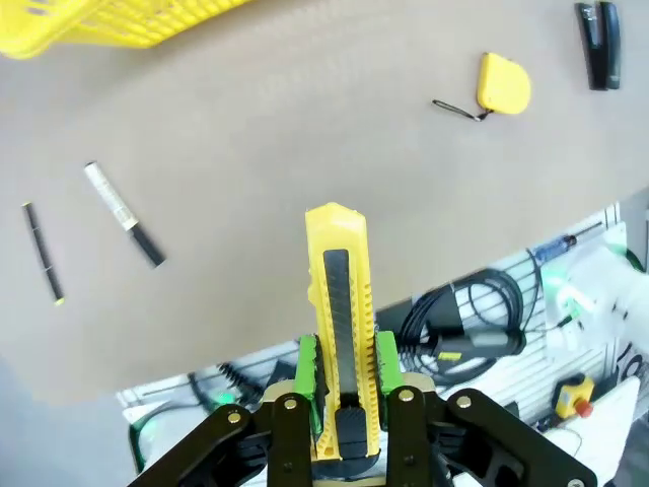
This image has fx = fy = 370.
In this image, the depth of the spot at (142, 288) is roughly 15.1 inches.
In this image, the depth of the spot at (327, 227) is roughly 4.9 inches.
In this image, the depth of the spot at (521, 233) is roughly 15.5 inches.
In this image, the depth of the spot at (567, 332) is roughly 22.9 inches.
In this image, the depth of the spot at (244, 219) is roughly 14.5 inches.
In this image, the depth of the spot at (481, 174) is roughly 14.6 inches.
